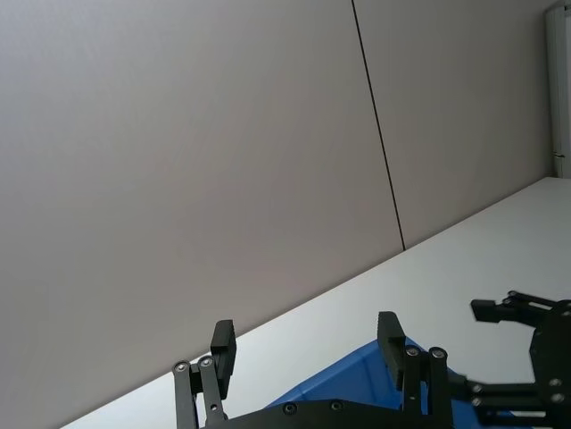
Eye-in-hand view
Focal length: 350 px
Depth-wise, of pixel (x=119, y=28) and pixel (x=556, y=121), the nearer is pixel (x=119, y=28).
Of pixel (x=355, y=37) and pixel (x=13, y=55), the more distant from the viewpoint is pixel (x=355, y=37).
Of pixel (x=132, y=138) and pixel (x=500, y=388), the more distant from the viewpoint is pixel (x=132, y=138).
Pixel (x=542, y=283) sits 49 centimetres from the camera.
Taking depth into account, pixel (x=13, y=55) and pixel (x=556, y=121) are 96 centimetres apart.
